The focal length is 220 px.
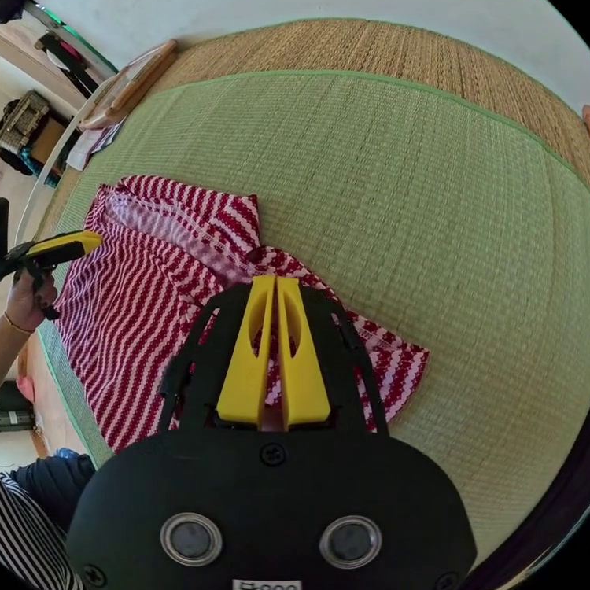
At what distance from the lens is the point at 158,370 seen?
168 mm

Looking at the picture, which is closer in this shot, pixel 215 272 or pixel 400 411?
pixel 400 411

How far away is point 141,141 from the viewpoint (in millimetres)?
255

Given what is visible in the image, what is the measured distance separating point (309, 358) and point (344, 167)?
15.9 centimetres

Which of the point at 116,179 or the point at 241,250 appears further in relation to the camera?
the point at 116,179

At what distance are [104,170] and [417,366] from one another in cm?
55.5

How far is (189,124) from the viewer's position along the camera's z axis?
224 mm

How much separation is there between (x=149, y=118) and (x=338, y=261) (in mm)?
428

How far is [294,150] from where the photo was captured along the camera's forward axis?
0.178 meters

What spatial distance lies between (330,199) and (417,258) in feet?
0.263

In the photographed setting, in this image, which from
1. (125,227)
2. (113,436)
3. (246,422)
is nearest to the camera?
(246,422)

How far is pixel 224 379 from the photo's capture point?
0.067m

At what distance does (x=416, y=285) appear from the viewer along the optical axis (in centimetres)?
14.1

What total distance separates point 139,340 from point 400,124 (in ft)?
1.054

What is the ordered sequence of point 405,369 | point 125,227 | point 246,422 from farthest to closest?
1. point 125,227
2. point 405,369
3. point 246,422

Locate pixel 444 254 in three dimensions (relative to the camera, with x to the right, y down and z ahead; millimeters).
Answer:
(108, -28, 138)

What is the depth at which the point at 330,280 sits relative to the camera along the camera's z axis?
0.157 m

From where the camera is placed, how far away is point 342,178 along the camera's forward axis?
0.536 ft

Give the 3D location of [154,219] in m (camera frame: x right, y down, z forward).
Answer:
(-0.156, -0.084, 0.205)

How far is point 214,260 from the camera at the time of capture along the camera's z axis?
17.0cm

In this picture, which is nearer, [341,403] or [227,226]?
[341,403]

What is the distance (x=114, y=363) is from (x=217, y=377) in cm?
20.9

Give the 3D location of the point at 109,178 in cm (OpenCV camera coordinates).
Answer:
(-32.6, -20.7, 26.7)
